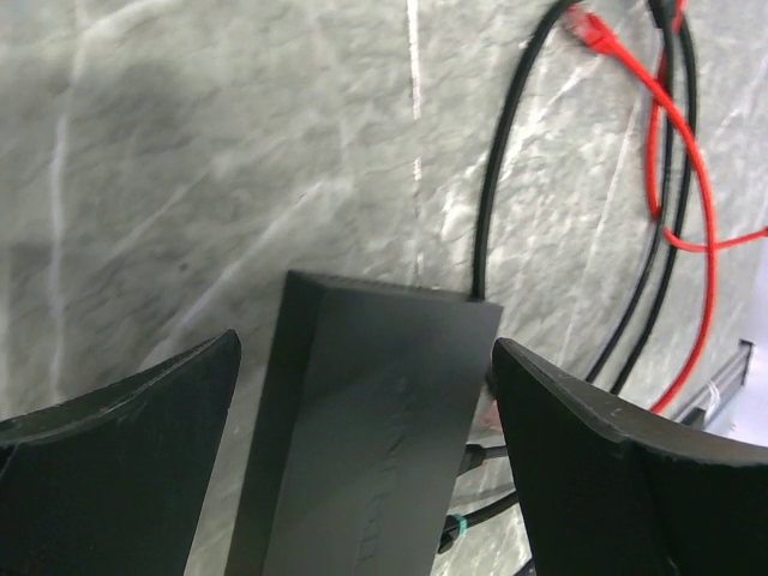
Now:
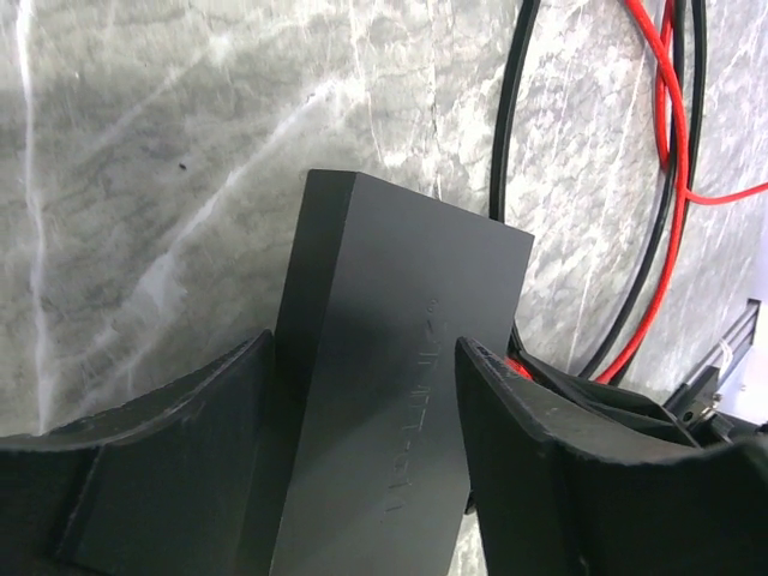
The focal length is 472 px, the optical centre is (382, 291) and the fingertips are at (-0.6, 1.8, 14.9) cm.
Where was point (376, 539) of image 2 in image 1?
out of view
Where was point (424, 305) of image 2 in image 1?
[393, 384]
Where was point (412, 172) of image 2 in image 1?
[394, 253]
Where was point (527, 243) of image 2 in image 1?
[495, 315]
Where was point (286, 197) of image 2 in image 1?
[275, 285]
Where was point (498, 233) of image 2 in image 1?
[467, 312]
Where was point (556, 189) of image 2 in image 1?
[536, 255]
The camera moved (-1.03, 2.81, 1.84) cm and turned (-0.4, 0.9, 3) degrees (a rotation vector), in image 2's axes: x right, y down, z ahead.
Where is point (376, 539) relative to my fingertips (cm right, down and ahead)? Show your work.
Same point in image 1: out of view, so can't triangulate
Depth ≈ 17.7 cm
Right of the camera = (x − centre x) × depth ÷ focal length = (376 − 382) × 17.7 ÷ 472 = -0.2 cm
Down from the camera = (y − centre y) × depth ÷ focal length = (539 − 291) × 17.7 ÷ 472 = 9.3 cm
From the fingertips = (right, down, depth) − fingertips = (-0.2, 9.3, 17.7) − (-0.6, 1.8, 14.9) = (0.4, 7.5, 2.8) cm
Is that point where the fingertips would close? no
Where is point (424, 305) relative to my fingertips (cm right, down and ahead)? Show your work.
Same point in image 1: (393, 384)
Lens distortion: small
Without the rotation = (393, 384) rotated by (0.4, -0.9, -3) degrees = (390, 380)
Disparity in y = 380 − 305 = 75 px
Pixels from centre = 380 − 291 = 89 px
Depth = (focal length × move down − pixels from centre × move ahead) ÷ disparity = (472 × 2.81 − 89 × 1.84) ÷ 75 = (1326.32 − 163.76) ÷ 75 = 1162.56 ÷ 75 = 15.5 cm
Right of the camera = (x − centre x) × depth ÷ focal length = (424 − 382) × 15.5 ÷ 472 = 1.4 cm
Down from the camera = (y − centre y) × depth ÷ focal length = (305 − 291) × 15.5 ÷ 472 = 0.5 cm
From the fingertips = (right, down, depth) − fingertips = (1.4, 0.5, 15.5) − (-0.6, 1.8, 14.9) = (2.0, -1.3, 0.6) cm
Is that point where the fingertips would close? maybe
